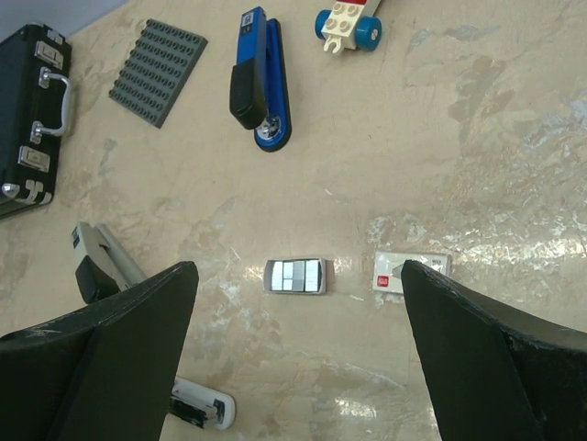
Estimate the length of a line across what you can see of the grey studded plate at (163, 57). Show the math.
True span ≈ 12.4 cm
Edge pixels: (133, 112), (178, 29)
Apparent span = √((178 - 133)² + (112 - 29)²) = 94 px
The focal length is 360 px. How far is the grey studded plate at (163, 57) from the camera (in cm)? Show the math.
Depth = focal length · true span / apparent span = 360 · 12.4 / 94 = 47.5 cm
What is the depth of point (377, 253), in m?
0.28
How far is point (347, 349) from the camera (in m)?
0.30
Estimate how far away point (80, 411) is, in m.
0.07
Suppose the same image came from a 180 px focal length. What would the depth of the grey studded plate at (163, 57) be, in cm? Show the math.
Depth = focal length · true span / apparent span = 180 · 12.4 / 94 = 23.7 cm
